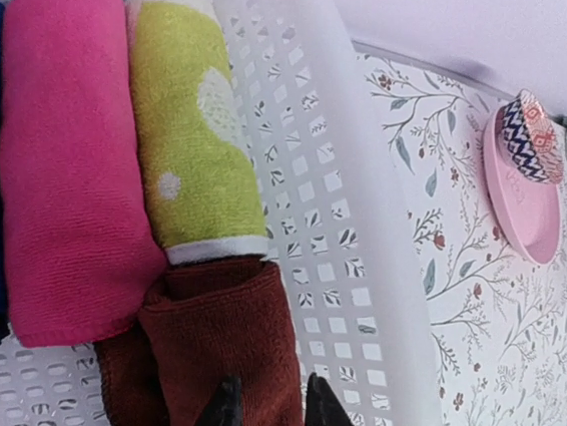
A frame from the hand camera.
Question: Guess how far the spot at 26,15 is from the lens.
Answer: 95 millimeters from the camera.

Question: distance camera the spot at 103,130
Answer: I'd say 104 millimeters.

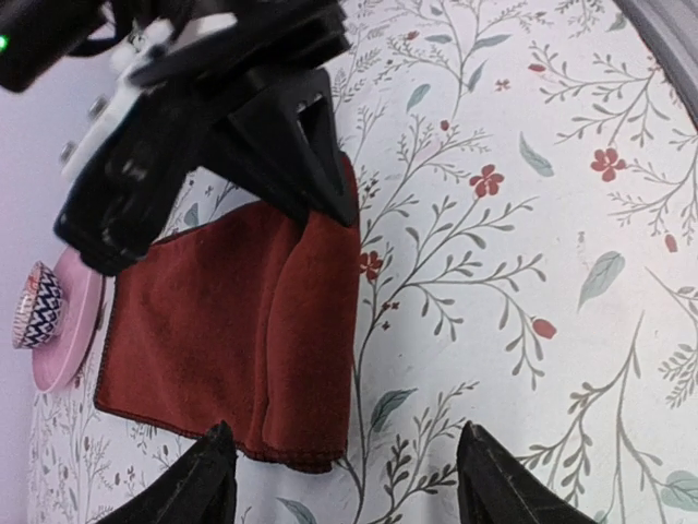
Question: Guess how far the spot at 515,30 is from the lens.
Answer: 202 millimeters from the camera.

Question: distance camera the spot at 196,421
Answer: I'd say 193 millimeters.

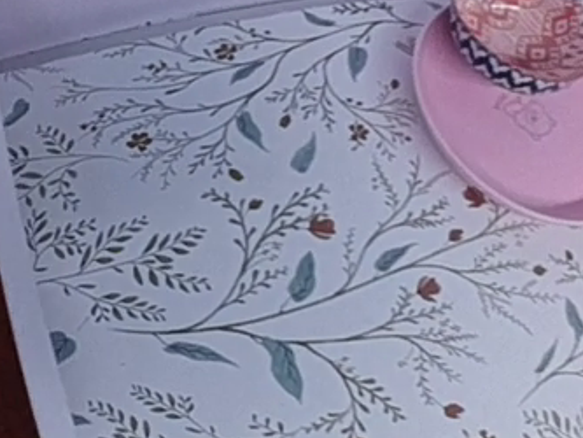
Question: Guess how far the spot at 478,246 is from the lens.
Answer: 366 millimeters from the camera.

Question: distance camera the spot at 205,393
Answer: I'd say 311 millimeters.

